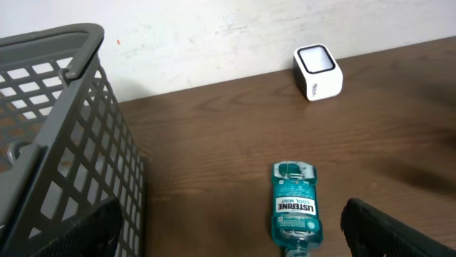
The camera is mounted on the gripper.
how far in front of the tool tip is the bottle, along the approach
=> Something like 15.6 cm.
Before grasping, in my camera's picture, do I need to go up or down to point straight at the bottle?
=> The gripper should go down.
left or right of the jaws: the bottle
=> right
